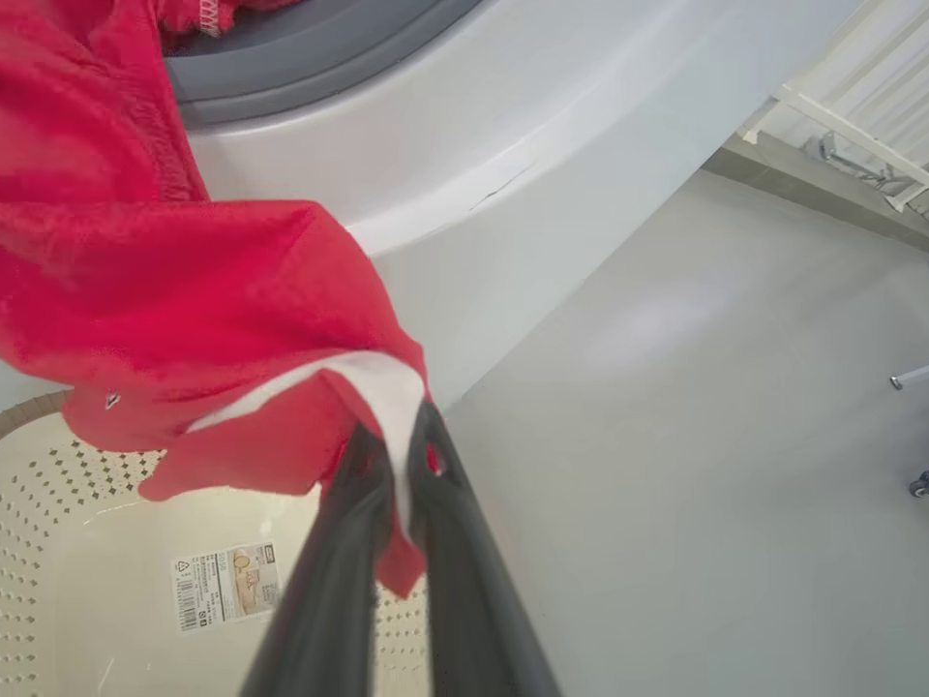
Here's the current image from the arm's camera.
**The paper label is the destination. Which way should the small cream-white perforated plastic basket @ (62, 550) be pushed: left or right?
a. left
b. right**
b

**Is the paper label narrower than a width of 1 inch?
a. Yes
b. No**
b

